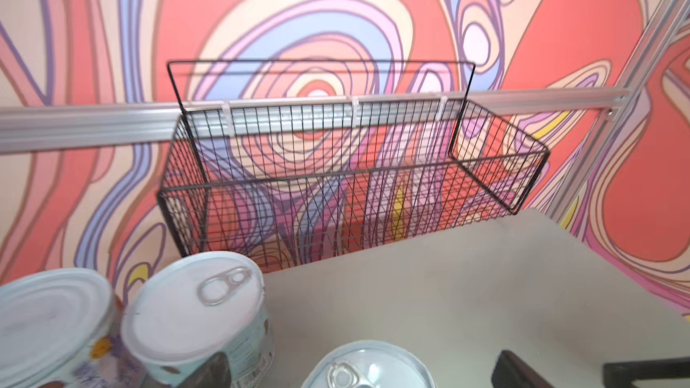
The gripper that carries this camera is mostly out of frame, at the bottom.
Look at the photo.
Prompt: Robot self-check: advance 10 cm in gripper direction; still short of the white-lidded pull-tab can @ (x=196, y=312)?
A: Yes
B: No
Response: B

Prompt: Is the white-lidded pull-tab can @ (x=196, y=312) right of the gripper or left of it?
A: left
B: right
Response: A

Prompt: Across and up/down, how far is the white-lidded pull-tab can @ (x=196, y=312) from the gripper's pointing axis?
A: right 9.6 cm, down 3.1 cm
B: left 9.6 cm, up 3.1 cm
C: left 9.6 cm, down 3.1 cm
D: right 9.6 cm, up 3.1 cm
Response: C

